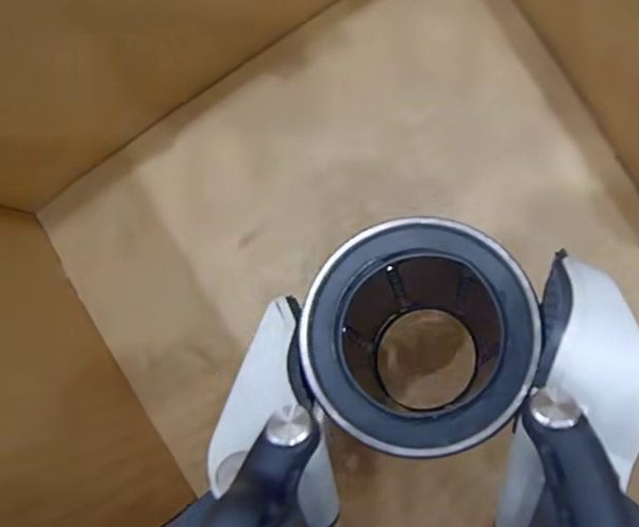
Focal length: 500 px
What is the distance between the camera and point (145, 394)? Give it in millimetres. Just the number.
221
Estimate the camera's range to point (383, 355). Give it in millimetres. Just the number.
195
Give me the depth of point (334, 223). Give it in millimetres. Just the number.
205
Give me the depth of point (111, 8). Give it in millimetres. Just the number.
167
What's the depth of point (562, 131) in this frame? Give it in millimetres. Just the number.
182
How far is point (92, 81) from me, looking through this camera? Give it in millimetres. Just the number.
190
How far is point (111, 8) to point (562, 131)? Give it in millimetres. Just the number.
156
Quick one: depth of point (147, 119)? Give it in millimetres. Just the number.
224
